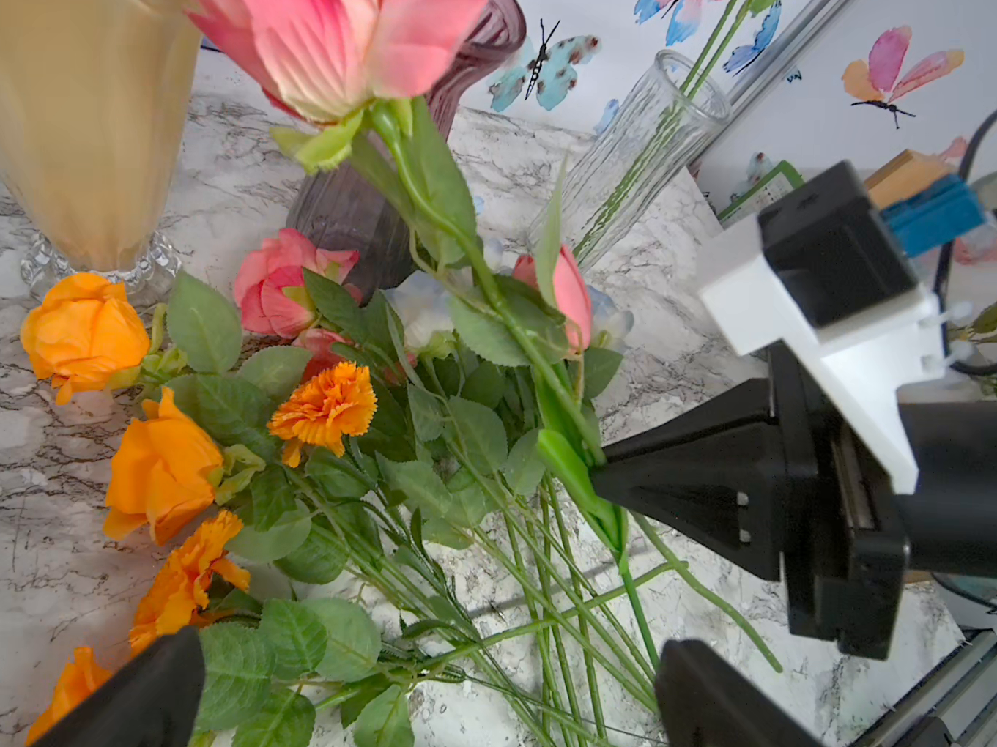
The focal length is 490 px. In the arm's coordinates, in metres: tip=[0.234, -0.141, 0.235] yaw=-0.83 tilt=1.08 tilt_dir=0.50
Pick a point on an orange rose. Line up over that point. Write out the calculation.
Orange rose: at (86, 334)
Where the gripper would land: (275, 692)
Gap right in the picture ~ -0.124 m
Gap up in the picture ~ 0.152 m
Picture right, in the arm's axes = (cos(yaw), sin(yaw)) = (cos(-0.83), sin(-0.83)) = (0.675, -0.738)
Picture up, in the arm's axes = (-sin(yaw), cos(yaw)) = (0.738, 0.675)
Move = gap right * picture right + gap up * picture up = -0.124 * (0.675, -0.738) + 0.152 * (0.738, 0.675) = (0.028, 0.194) m
Goal = tip + move = (0.234, -0.141) + (0.028, 0.194) = (0.262, 0.053) m
Distance to move = sqrt(0.028**2 + 0.194**2) = 0.196 m
Lined up already (within 0.02 m)? 0.196 >= 0.02, so no
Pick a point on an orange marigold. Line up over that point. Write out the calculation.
Orange marigold: at (330, 407)
Where the gripper would land: (275, 692)
Gap right in the picture ~ 0.005 m
Gap up in the picture ~ 0.127 m
Picture right, in the arm's axes = (cos(yaw), sin(yaw)) = (cos(-0.83), sin(-0.83)) = (0.675, -0.738)
Picture up, in the arm's axes = (-sin(yaw), cos(yaw)) = (0.738, 0.675)
Move = gap right * picture right + gap up * picture up = 0.005 * (0.675, -0.738) + 0.127 * (0.738, 0.675) = (0.097, 0.082) m
Goal = tip + move = (0.234, -0.141) + (0.097, 0.082) = (0.331, -0.059) m
Distance to move = sqrt(0.097**2 + 0.082**2) = 0.127 m
Lined up already (within 0.02 m)? 0.127 >= 0.02, so no
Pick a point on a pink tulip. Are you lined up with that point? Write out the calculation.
Pink tulip: at (345, 29)
Where the gripper would land: (275, 692)
Gap right in the picture ~ -0.037 m (measured in the arm's xy plane; from this camera angle, the point appears right of the landing spot)
Gap up in the picture ~ 0.122 m
Picture right, in the arm's axes = (cos(yaw), sin(yaw)) = (cos(-0.83), sin(-0.83)) = (0.675, -0.738)
Picture up, in the arm's axes = (-sin(yaw), cos(yaw)) = (0.738, 0.675)
Move = gap right * picture right + gap up * picture up = -0.037 * (0.675, -0.738) + 0.122 * (0.738, 0.675) = (0.065, 0.110) m
Goal = tip + move = (0.234, -0.141) + (0.065, 0.110) = (0.299, -0.031) m
Distance to move = sqrt(0.065**2 + 0.110**2) = 0.128 m
Lined up (within 0.02 m)? 0.128 >= 0.02, so no
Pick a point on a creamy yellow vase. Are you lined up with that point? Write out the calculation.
Creamy yellow vase: at (47, 23)
Where the gripper would land: (275, 692)
Gap right in the picture ~ -0.126 m
Gap up in the picture ~ 0.173 m
Picture right, in the arm's axes = (cos(yaw), sin(yaw)) = (cos(-0.83), sin(-0.83)) = (0.675, -0.738)
Picture up, in the arm's axes = (-sin(yaw), cos(yaw)) = (0.738, 0.675)
Move = gap right * picture right + gap up * picture up = -0.126 * (0.675, -0.738) + 0.173 * (0.738, 0.675) = (0.043, 0.210) m
Goal = tip + move = (0.234, -0.141) + (0.043, 0.210) = (0.277, 0.069) m
Distance to move = sqrt(0.043**2 + 0.210**2) = 0.214 m
Lined up (within 0.02 m)? 0.214 >= 0.02, so no
